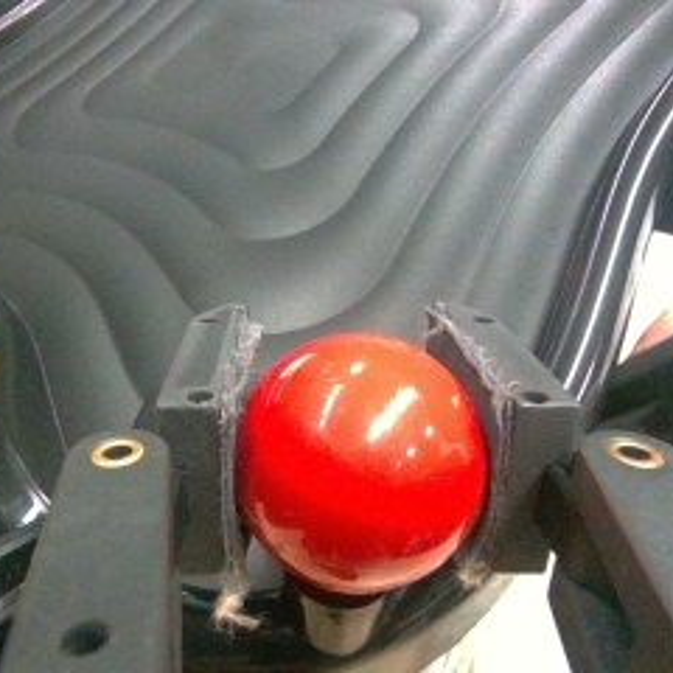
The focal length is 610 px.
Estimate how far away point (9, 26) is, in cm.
26.7
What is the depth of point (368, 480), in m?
0.072
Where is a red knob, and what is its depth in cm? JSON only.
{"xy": [363, 458], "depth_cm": 7.3}
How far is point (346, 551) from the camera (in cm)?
7.3
